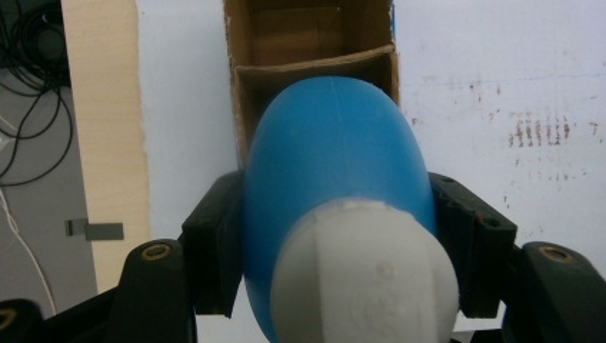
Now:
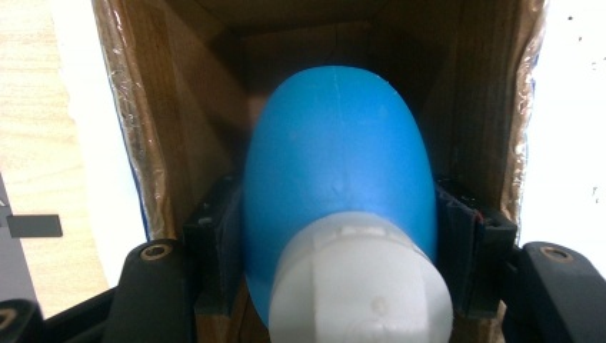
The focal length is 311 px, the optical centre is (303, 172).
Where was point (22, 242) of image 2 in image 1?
[92, 244]
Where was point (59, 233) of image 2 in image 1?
[121, 237]
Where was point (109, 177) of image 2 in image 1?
[164, 194]
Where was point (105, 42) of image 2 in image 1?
[232, 114]
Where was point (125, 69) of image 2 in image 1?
[237, 124]
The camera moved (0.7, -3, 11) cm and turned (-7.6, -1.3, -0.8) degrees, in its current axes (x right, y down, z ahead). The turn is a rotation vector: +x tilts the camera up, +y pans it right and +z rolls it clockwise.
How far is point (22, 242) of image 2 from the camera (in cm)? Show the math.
Same point in image 1: (92, 244)
Lens distortion: small
Without the rotation = (92, 244) rotated by (7.6, 1.3, 0.8) degrees = (106, 198)
Disparity in x = 106 - 22 = 84 px
Pixels from centre = 106 - 303 = -197 px
Depth = (focal length * move right - pixels from centre * move ahead) / disparity = (311 * 0.7 - (-197) * 11) / 84 = (217.7 - (-2167)) / 84 = 2384.7 / 84 = 28.4 cm
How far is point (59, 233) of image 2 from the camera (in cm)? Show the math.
Same point in image 1: (121, 237)
Lens distortion: small
Without the rotation = (121, 237) rotated by (7.6, 1.3, 0.8) degrees = (133, 192)
Disparity in x = 133 - 59 = 74 px
Pixels from centre = 133 - 303 = -170 px
Depth = (focal length * move right - pixels from centre * move ahead) / disparity = (311 * 0.7 - (-170) * 11) / 74 = (217.7 - (-1870)) / 74 = 2087.7 / 74 = 28.2 cm
